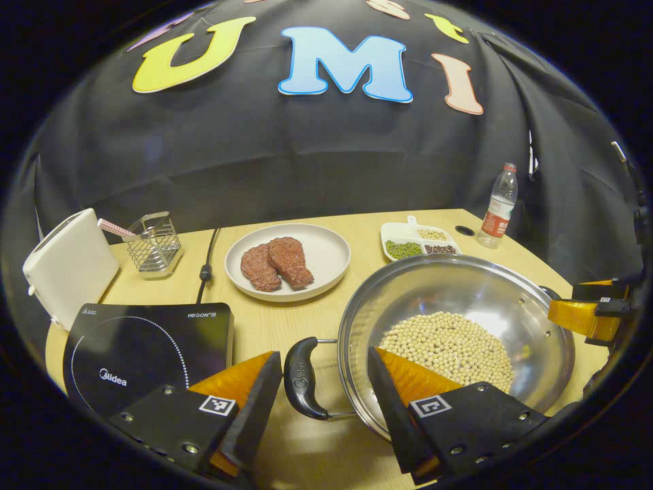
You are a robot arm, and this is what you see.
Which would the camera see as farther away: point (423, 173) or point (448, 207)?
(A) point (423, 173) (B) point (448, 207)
(B)
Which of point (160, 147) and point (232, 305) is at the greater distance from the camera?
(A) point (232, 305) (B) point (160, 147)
(B)
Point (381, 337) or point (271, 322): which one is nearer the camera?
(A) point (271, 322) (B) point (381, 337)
(B)
